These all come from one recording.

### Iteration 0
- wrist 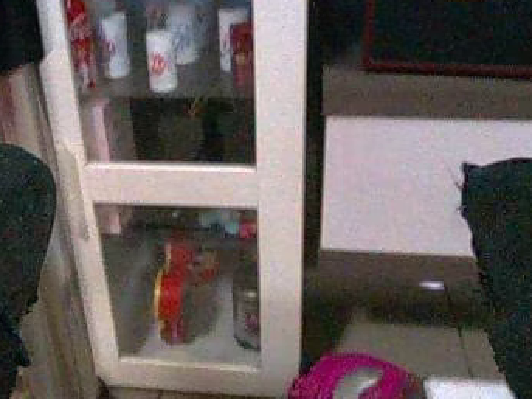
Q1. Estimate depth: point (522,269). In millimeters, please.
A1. 88


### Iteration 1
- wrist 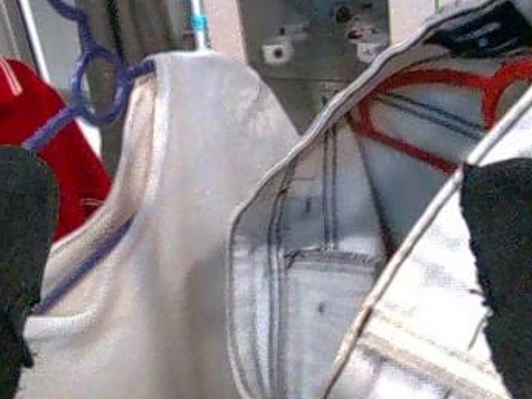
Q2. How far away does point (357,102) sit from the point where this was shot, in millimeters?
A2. 267

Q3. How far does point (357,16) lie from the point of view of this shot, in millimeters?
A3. 999

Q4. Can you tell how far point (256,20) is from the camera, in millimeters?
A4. 927

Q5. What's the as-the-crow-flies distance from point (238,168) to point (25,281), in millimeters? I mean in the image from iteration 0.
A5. 738

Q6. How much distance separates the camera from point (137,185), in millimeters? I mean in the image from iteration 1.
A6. 336

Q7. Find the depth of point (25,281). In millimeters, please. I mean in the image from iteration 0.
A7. 84

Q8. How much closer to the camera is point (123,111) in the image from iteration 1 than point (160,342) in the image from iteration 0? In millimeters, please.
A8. 682

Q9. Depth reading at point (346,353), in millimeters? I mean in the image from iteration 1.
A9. 205

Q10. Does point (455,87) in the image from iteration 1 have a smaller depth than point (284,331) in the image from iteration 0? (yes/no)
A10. Yes.

